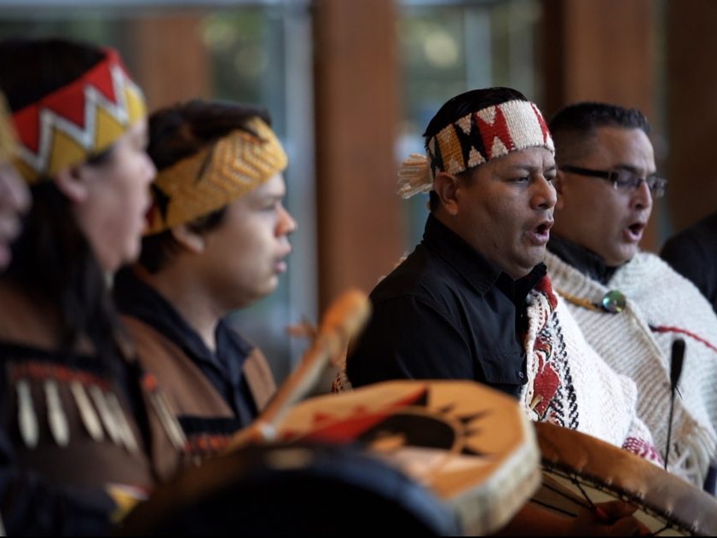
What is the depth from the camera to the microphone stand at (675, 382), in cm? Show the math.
Edges: (678, 338), (667, 468)
Actual size parallel to the image plane ≈ 33.9 cm
Size in the image = √((678 - 667)² + (468 - 338)²) = 130 px
Focal length ≈ 2760 px
Distance = focal length · actual size / size in the image = 2760 · 33.9 / 130 = 719.7 cm
